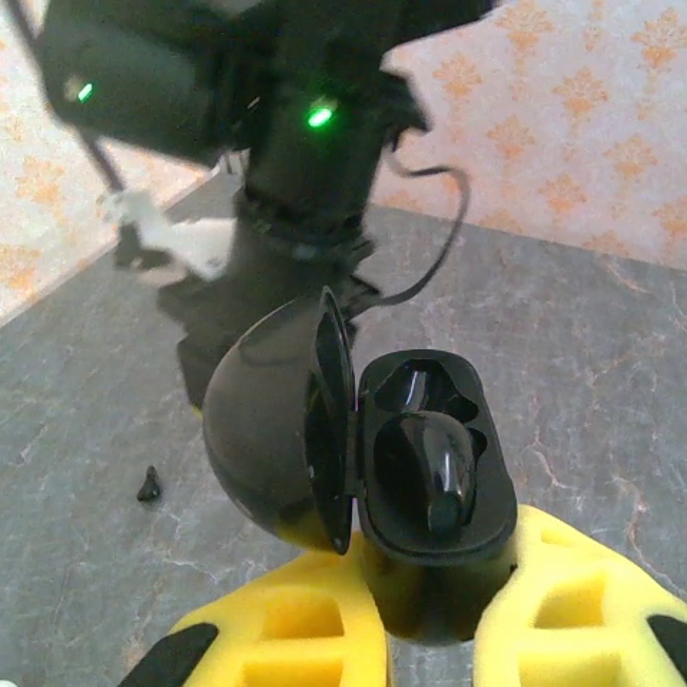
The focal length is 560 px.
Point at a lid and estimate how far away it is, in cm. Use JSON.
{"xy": [281, 394], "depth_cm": 6.4}
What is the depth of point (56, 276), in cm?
62.4
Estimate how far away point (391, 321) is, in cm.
57.6
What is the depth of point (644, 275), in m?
0.64
